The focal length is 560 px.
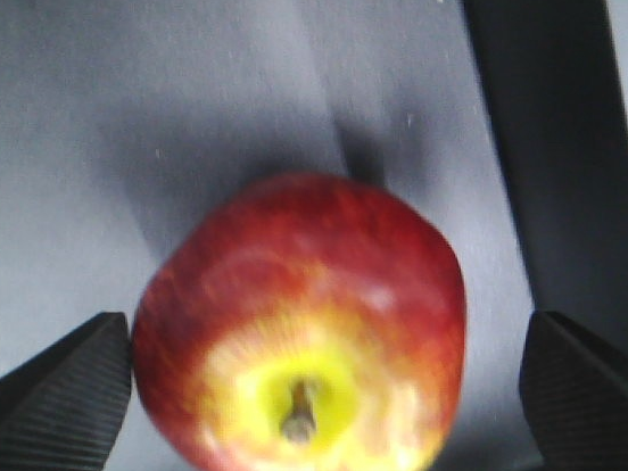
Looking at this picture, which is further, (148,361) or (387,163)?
(387,163)

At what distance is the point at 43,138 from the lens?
0.171m

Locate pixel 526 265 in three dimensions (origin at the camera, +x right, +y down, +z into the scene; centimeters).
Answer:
(7.1, 1.0, 18.9)

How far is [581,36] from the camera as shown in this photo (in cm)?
11.7

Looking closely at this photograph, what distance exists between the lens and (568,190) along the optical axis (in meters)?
0.148

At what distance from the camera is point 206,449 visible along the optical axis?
116 mm

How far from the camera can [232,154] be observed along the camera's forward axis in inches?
6.86

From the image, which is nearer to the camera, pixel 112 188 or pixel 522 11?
pixel 522 11

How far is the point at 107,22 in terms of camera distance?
0.163 meters

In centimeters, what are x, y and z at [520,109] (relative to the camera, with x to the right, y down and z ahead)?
(5.8, -3.5, 15.7)

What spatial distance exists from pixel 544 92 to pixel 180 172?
0.107 meters

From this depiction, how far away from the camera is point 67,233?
7.06 inches

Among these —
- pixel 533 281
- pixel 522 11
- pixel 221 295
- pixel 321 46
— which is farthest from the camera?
pixel 533 281

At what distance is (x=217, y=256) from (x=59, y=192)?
0.088 metres

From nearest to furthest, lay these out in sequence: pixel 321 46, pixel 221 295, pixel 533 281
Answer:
1. pixel 221 295
2. pixel 321 46
3. pixel 533 281

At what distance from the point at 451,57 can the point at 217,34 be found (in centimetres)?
7.0

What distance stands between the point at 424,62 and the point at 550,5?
50 mm

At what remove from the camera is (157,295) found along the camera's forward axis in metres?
0.119

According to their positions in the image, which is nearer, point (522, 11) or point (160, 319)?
point (160, 319)

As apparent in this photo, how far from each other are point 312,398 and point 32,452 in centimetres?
5.1

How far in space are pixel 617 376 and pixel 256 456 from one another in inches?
2.67

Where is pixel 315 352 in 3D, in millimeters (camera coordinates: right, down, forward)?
(1, 22, 108)

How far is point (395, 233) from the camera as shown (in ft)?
0.369
